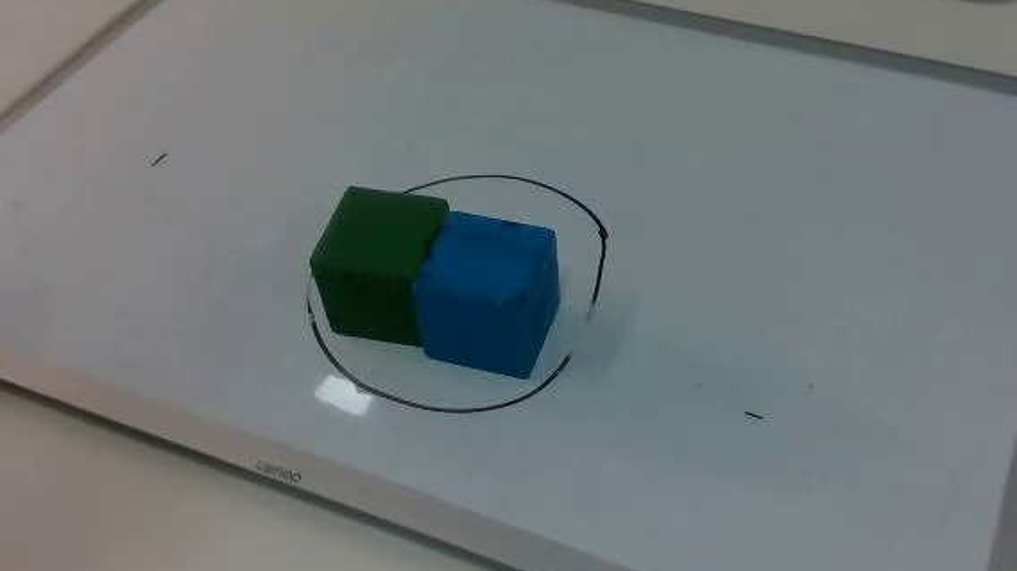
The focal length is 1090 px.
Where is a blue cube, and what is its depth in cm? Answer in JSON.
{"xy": [487, 296], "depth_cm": 45.6}
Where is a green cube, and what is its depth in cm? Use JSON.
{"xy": [376, 242], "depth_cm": 48.1}
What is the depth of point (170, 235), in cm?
56.3
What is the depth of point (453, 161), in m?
0.59
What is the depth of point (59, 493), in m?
0.46
